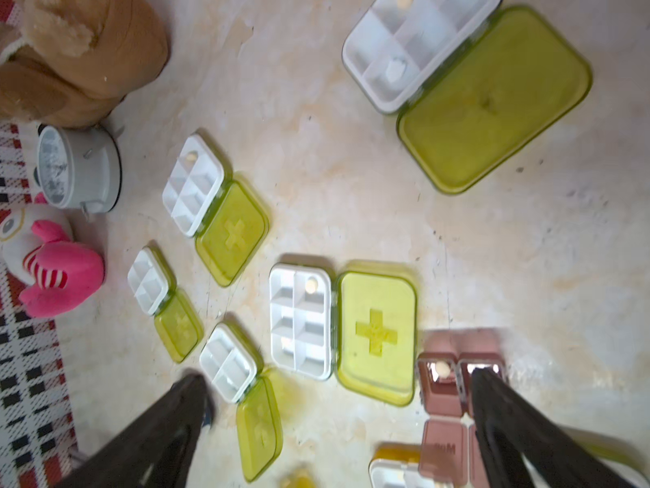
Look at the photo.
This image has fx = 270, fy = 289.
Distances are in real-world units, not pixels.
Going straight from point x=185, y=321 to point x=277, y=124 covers 25.4cm.
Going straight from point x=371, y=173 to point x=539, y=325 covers 15.4cm.
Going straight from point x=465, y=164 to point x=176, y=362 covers 40.3cm.
